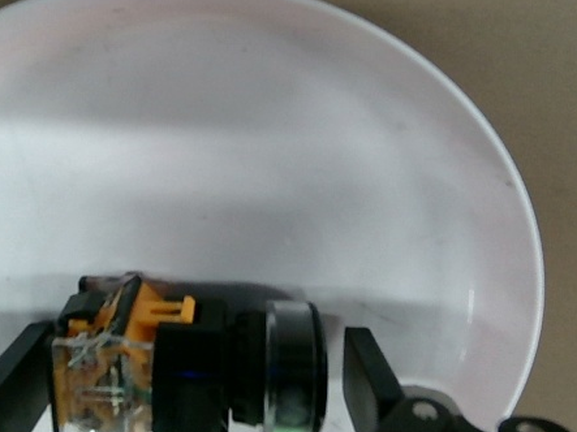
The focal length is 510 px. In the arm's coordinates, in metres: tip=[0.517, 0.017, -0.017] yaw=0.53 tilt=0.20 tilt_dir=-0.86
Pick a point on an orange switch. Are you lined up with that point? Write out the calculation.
Orange switch: pixel (112, 370)
Going straight down, the gripper lands at: (204, 340)
Gap right in the image ≈ -0.021 m
Gap up in the image ≈ 0.024 m, after correcting for the viewing angle (in raw pixels, the point is below the landing spot)
Image right, in the arm's axes = (cos(yaw), sin(yaw)) = (cos(0.53), sin(0.53)) = (0.863, 0.506)
Image up, in the arm's axes = (-sin(yaw), cos(yaw)) = (-0.506, 0.863)
Move = gap right · image right + gap up · image up = -0.021 · (0.863, 0.506) + 0.024 · (-0.506, 0.863) = (-0.030, 0.010) m
Goal = tip + move = (0.517, 0.017) + (-0.030, 0.010) = (0.487, 0.027) m
Distance to move = √((-0.030)² + 0.010²) = 0.032 m
Lined up (within 0.02 m)? 0.032 ≥ 0.02, so no
